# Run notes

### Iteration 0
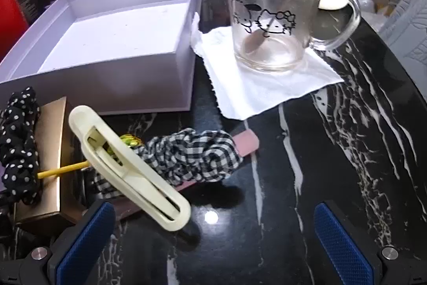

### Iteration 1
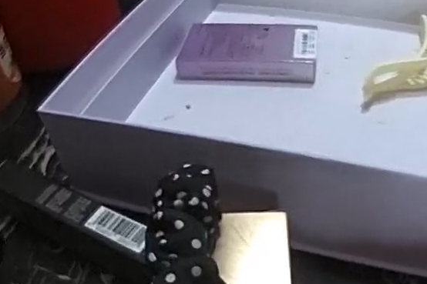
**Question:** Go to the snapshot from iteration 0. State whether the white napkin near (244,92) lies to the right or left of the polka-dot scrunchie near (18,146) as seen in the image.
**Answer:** Right.

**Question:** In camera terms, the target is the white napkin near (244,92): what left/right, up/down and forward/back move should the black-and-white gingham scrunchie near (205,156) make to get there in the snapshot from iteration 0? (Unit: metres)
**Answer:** 0.031 m right, 0.046 m up, 0.079 m forward.

